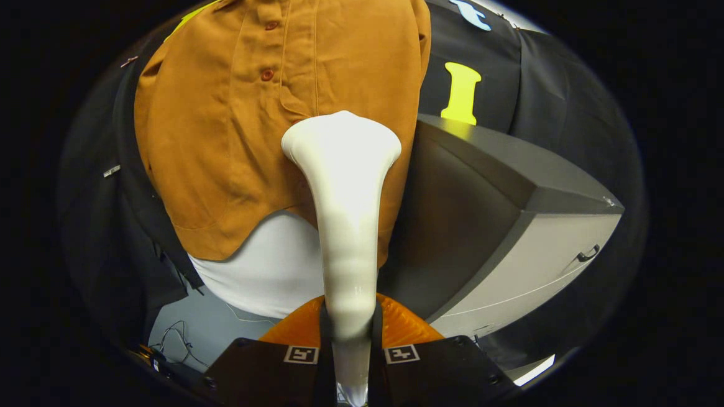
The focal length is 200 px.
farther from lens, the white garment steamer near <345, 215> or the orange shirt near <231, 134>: the orange shirt
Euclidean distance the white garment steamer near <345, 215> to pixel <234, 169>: 17.2 cm
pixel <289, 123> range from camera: 19.1 cm
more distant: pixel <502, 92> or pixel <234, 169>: pixel <502, 92>
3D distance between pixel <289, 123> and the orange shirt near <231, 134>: 7.4 cm
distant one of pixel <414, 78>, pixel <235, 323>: pixel <235, 323>
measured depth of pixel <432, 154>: 16.8 cm
